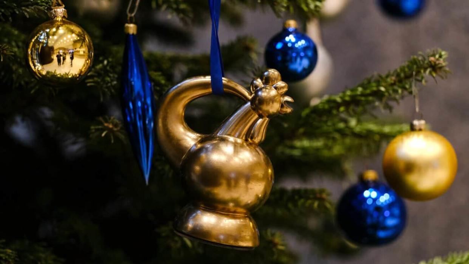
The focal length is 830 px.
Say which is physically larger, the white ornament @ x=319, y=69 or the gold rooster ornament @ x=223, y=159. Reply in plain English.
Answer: Larger one: the gold rooster ornament.
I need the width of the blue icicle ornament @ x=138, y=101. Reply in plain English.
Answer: 2.7 centimeters, roughly.
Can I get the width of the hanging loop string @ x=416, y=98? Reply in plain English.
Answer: Looks like 0.5 centimeters.
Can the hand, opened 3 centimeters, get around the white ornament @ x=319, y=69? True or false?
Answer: False.
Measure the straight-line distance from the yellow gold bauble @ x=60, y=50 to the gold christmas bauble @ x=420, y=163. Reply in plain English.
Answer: Close to 33.9 centimeters.
